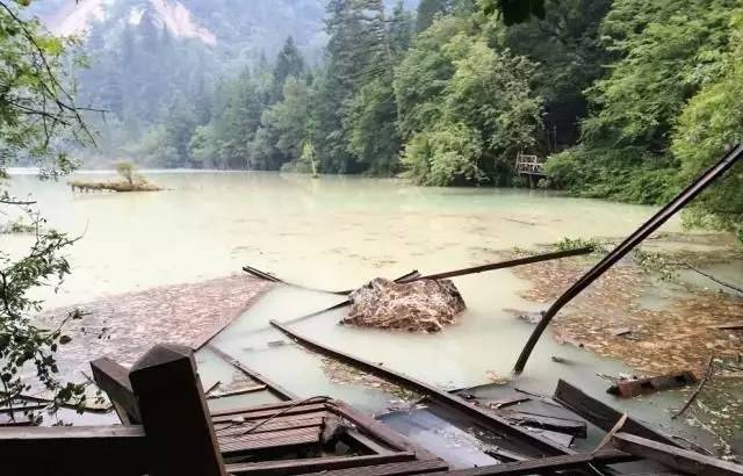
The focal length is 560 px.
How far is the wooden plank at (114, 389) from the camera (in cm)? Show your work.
Opposite edges: (107, 357), (123, 423)
Physical size ≈ 16.4 cm
Apparent size = √((123 - 107)² + (423 - 357)²) = 68 px
Distance from the camera = focal length · physical size / apparent size = 560 · 16.4 / 68 = 135.1 cm
